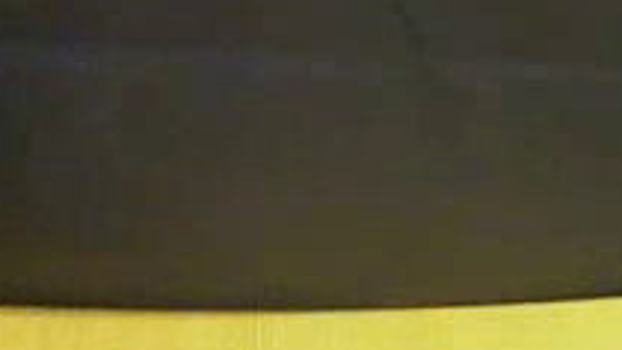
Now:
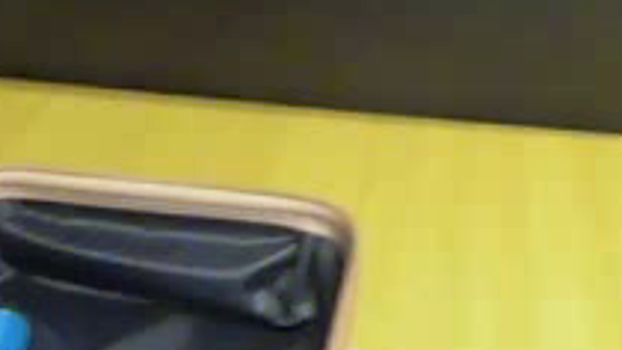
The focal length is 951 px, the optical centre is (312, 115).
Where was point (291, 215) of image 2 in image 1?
out of view
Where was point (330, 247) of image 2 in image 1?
out of view
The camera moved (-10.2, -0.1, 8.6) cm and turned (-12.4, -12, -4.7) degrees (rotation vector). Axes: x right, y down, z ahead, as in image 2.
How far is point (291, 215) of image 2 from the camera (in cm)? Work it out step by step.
Match in image 1: out of view, so can't triangulate
Depth ≈ 44.7 cm
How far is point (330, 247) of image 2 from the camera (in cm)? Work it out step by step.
Match in image 1: out of view, so can't triangulate
Depth ≈ 44.2 cm
